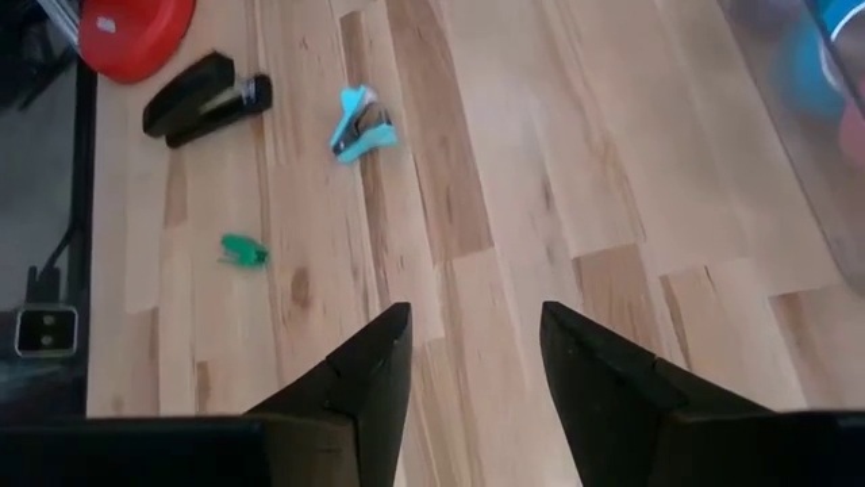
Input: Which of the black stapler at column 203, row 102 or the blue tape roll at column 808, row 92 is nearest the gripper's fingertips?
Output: blue tape roll
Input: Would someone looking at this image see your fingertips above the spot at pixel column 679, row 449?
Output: yes
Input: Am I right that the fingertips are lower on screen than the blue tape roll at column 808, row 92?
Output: yes
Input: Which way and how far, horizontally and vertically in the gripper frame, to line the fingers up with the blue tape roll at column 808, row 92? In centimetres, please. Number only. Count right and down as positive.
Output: [17, -5]
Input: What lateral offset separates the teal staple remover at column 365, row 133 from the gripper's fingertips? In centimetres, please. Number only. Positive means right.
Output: -6
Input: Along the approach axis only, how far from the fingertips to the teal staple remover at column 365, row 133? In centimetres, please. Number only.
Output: 23
